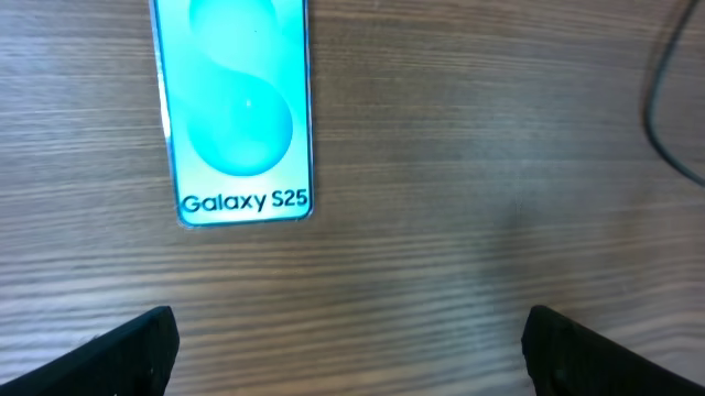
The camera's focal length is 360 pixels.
Along the gripper frame's vertical axis, how far is the phone at pixel x=231, y=43 from where the gripper points?

up by 6.4 cm

I want to know how far the phone at pixel x=231, y=43 is from the camera.

17.1 cm

The phone at pixel x=231, y=43: left or right of the hand?

left

